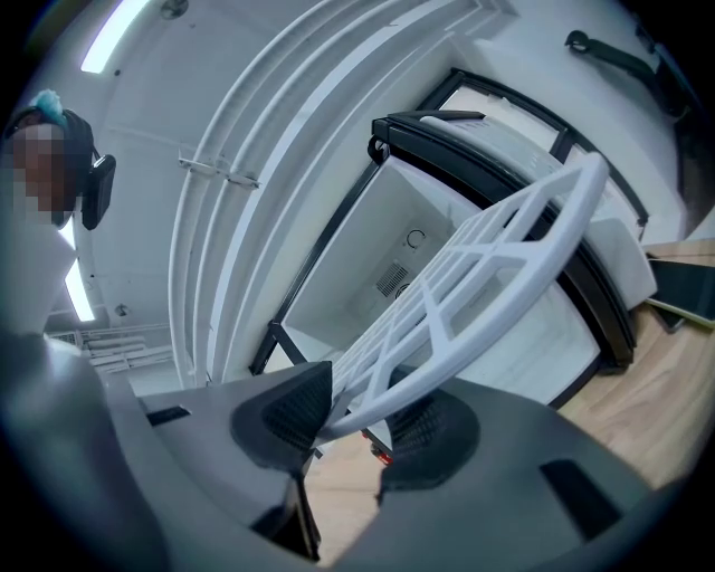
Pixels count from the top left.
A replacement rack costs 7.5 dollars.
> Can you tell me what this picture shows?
A gripper holds a white plastic rack in front of an open, box-like appliance with a pale interior, which looks like a small fridge.
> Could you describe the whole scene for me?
This is a tilted fisheye view of an indoor room with white walls, long white pipes and bright strip lights overhead. A grey gripper with dark textured pads holds a white grid-like rack near an open appliance with black trim, which stands on a light wood surface. A person with a blurred face is partly visible at the left edge, and a dark, phone-like object lies on the right.
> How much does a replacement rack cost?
A replacement rack costs 7.5 dollars.
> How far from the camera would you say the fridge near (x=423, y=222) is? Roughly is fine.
37 cm.
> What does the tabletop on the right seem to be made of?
Wood, or a wood-look surface.
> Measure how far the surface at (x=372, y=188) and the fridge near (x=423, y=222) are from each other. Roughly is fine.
20 cm.
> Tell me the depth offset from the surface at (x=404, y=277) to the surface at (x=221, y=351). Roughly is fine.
102 cm.
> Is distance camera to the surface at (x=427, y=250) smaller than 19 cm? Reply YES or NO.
NO.
